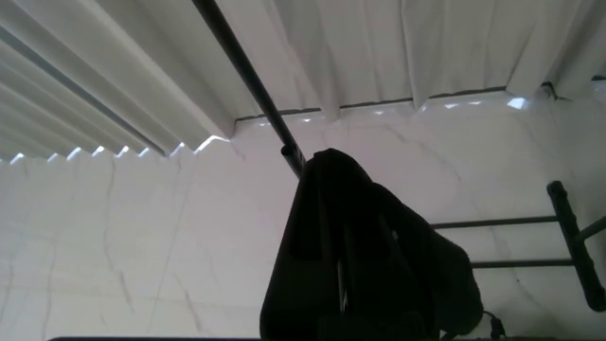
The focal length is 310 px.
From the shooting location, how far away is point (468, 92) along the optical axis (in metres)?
1.318

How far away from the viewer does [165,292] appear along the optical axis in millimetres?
1308

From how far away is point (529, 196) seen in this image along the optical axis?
1.081 m

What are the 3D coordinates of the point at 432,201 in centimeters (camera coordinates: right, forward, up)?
(50.3, 117.4, -11.2)

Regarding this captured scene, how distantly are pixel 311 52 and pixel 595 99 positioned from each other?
3.614ft

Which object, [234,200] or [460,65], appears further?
[234,200]

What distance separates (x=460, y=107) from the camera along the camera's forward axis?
1.315 meters

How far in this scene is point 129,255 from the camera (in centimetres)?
144.7

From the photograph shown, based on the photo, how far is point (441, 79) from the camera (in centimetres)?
128.4

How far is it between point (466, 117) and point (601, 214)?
548mm

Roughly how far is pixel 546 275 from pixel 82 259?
194.8 cm

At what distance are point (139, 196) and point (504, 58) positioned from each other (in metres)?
1.768

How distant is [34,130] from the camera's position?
164.3 centimetres

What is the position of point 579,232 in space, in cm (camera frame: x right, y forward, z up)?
(87.3, 95.2, -18.9)

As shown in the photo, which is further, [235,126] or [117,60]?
[235,126]

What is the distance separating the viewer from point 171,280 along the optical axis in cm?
132.3

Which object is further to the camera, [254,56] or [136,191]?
[136,191]

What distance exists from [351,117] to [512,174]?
27.05 inches

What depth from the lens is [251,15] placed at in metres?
1.073

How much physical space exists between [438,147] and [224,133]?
100.3 centimetres

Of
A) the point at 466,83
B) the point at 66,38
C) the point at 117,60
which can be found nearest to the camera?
the point at 66,38

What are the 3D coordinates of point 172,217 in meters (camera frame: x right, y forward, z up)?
(-0.616, 1.474, -0.218)

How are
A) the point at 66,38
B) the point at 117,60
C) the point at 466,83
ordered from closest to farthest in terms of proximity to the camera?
the point at 66,38 → the point at 117,60 → the point at 466,83
